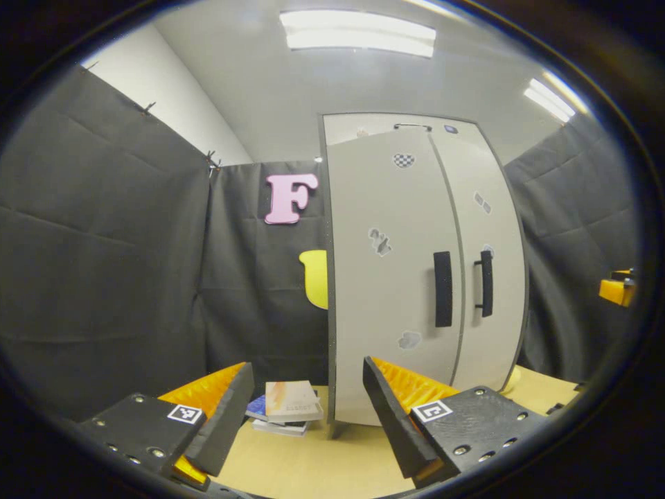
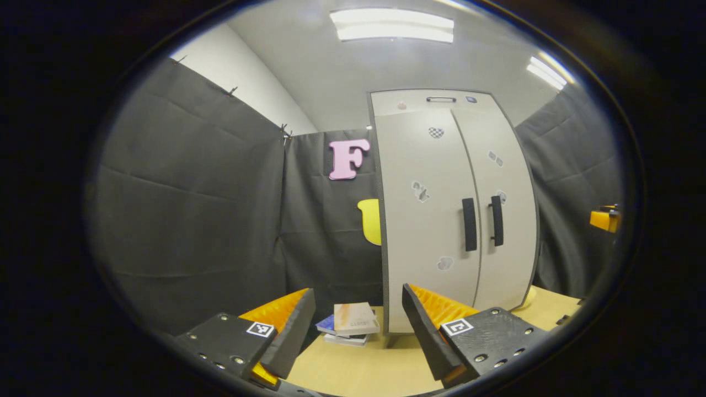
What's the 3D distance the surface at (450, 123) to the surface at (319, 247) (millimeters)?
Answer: 1041
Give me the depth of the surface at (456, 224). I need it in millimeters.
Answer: 441
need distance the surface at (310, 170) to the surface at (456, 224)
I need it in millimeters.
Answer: 1041
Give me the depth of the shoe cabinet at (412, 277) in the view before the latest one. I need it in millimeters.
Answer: 474
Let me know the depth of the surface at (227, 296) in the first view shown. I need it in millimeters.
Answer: 1001
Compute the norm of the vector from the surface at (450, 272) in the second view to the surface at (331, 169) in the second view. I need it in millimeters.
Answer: 1046
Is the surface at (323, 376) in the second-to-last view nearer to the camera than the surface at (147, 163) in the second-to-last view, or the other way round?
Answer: surface at (147, 163) in the second-to-last view
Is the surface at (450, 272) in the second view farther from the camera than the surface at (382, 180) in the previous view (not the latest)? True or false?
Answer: False
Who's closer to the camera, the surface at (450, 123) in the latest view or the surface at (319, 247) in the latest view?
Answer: surface at (450, 123) in the latest view
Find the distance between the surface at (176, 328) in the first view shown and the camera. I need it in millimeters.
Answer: 741
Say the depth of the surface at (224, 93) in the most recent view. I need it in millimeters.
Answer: 673
